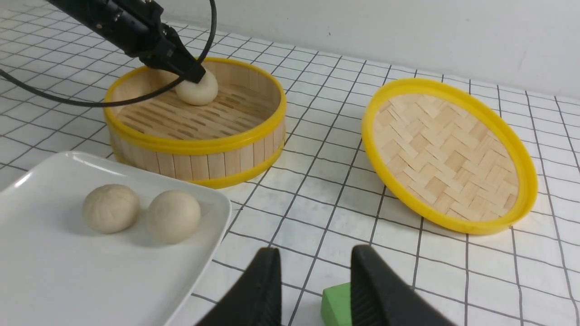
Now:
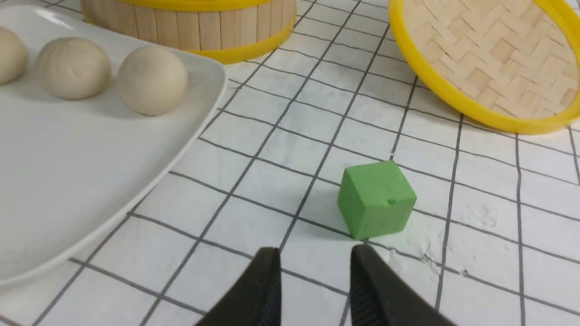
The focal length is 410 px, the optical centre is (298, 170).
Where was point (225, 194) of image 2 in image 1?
hidden
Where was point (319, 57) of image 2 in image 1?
[305, 173]
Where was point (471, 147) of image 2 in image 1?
[429, 253]
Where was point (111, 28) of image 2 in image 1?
[137, 164]
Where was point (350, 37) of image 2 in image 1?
[330, 151]
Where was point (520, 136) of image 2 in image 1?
[470, 239]
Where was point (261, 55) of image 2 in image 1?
[258, 175]
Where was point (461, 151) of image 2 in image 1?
[420, 257]
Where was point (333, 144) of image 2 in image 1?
[317, 256]
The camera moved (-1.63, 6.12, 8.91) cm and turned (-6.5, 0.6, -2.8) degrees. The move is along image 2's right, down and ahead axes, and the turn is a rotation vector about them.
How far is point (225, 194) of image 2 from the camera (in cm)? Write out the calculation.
Same point in image 1: hidden, so can't triangulate
Depth by eye ≈ 27.6 cm
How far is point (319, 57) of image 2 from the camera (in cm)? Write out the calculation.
Same point in image 1: (305, 173)
Lens distortion: small
With the camera's turn undone = (305, 173) rotated by (6.5, -0.6, 2.8) degrees = (302, 127)
Parallax in y = 127 − 57 = 70 px
Pixels from centre = 127 − 170 = -43 px
Depth = (focal length × move down − pixels from centre × move ahead) ÷ parallax = (410 × 6.12 − (-43) × 8.91) ÷ 70 = (2509.2 − (-383.13)) ÷ 70 = 2892.33 ÷ 70 = 41.3 cm
